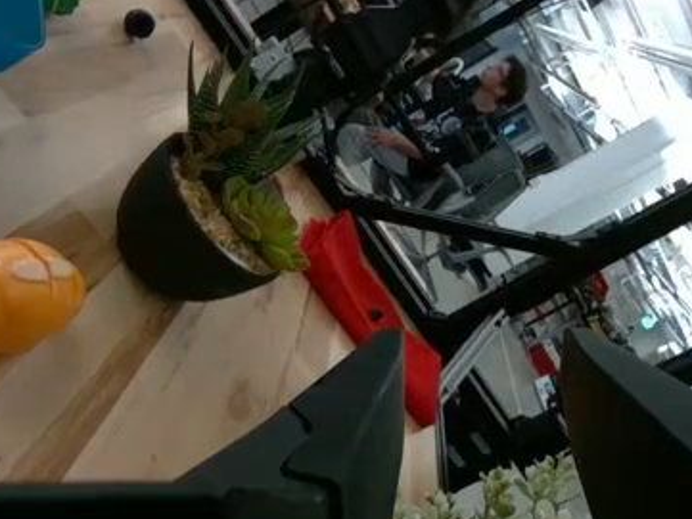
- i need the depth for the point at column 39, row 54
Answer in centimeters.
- About 41.0cm.
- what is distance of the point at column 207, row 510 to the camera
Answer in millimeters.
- About 36mm.
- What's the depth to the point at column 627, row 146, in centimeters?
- About 408.2cm.
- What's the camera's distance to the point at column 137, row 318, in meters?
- About 0.359m.
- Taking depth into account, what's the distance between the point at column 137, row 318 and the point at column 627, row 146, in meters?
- About 4.340m.
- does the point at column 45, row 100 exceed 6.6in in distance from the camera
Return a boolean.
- True
